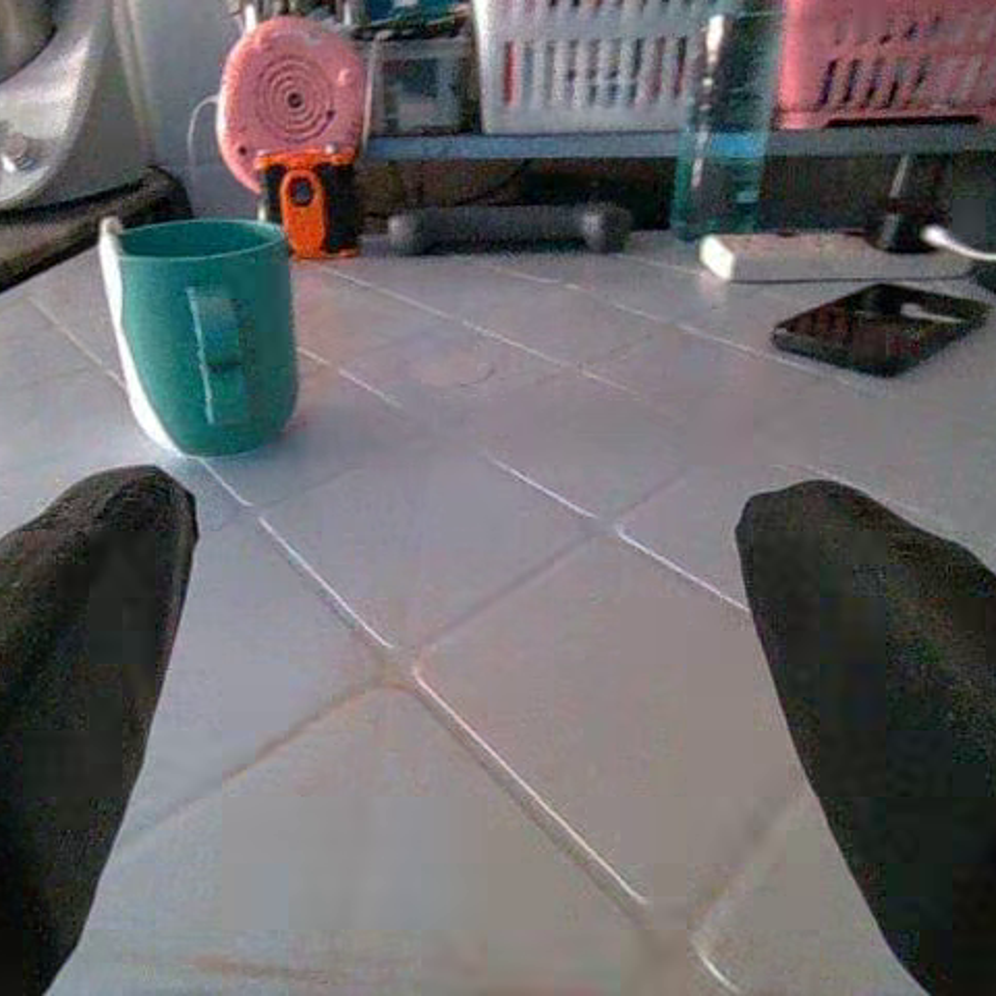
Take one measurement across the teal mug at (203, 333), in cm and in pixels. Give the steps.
True size ≈ 7.0 cm
Opposite edges: (117, 340), (291, 326)
Size in pixels = √((291 - 117)² + (340 - 326)²) = 175 px
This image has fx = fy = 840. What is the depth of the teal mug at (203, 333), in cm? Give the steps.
Depth = focal length · true size / size in pixels = 840 · 7.0 / 175 = 33.6 cm
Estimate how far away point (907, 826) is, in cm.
6.9
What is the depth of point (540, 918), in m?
0.178
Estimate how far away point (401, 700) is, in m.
0.237
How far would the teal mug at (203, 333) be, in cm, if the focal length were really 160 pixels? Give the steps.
Depth = focal length · true size / size in pixels = 160 · 7.0 / 175 = 6.4 cm
